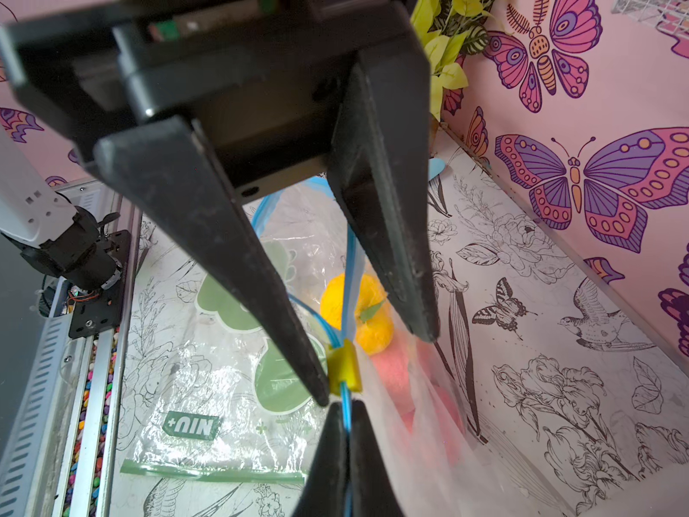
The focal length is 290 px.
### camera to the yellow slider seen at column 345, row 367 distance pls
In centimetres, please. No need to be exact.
Somewhere near 9 centimetres.

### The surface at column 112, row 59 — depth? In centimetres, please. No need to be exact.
Close to 7 centimetres.

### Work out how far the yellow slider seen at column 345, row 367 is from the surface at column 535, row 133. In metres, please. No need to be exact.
I'd say 0.59 metres.

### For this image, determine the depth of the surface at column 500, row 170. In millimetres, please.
Its depth is about 609 millimetres.

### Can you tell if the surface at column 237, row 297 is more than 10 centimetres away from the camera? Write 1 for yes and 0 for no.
0

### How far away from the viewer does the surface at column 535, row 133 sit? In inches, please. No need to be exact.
20 inches or so.

